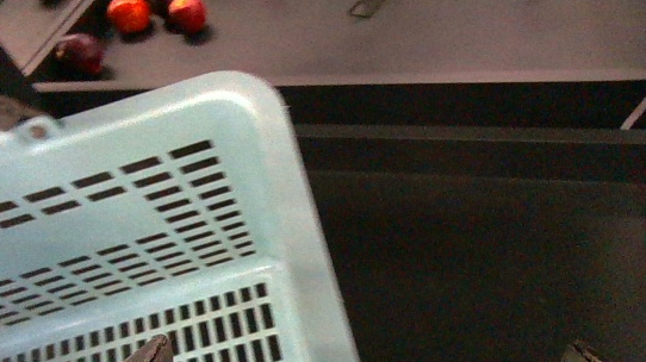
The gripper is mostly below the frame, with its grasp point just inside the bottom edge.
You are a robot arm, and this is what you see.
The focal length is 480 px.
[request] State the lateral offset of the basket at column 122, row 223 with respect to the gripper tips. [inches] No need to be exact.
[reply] The lateral move that lines the hand up with the basket is 6 inches left.
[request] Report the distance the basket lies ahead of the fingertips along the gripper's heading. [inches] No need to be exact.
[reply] In the gripper's forward direction, the gap from the tips to the basket measures 8 inches.
